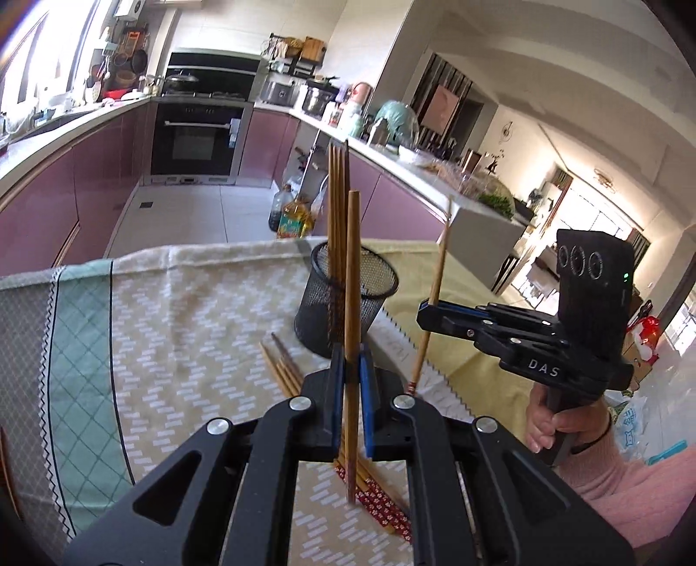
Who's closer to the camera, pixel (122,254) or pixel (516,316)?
Going with pixel (516,316).
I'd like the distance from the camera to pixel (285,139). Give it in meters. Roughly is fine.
It's 2.0 meters away.
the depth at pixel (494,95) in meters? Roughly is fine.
It's roughly 3.1 meters from the lens.
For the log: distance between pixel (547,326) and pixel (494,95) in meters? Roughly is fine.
About 4.8 meters, straight-line.
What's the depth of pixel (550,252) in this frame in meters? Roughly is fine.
About 3.7 meters from the camera.
